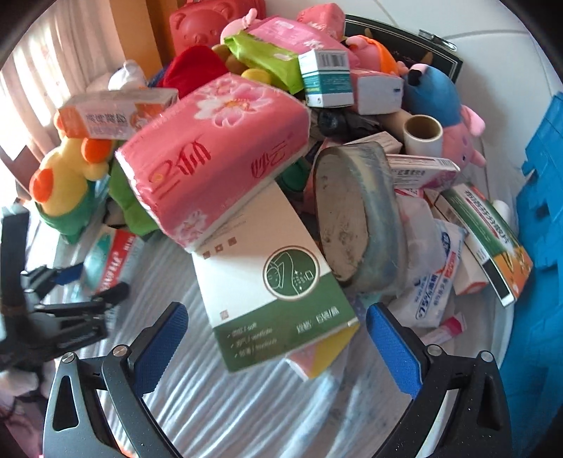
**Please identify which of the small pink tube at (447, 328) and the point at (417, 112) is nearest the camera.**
Of the point at (417, 112) and the small pink tube at (447, 328), the one nearer the lens is the small pink tube at (447, 328).

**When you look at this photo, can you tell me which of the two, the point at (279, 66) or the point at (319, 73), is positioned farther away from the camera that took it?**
In terms of distance to the camera, between the point at (279, 66) and the point at (319, 73) the larger belongs to the point at (279, 66).

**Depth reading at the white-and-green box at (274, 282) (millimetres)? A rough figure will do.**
Looking through the camera, the white-and-green box at (274, 282) is about 114 millimetres away.

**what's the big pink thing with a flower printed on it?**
it's a pink package with a flower design and lettering on it.

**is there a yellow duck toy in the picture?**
yes, there's a yellow plush duck with orange feet.

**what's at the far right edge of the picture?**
it's part of a bright blue plastic crate or bin.

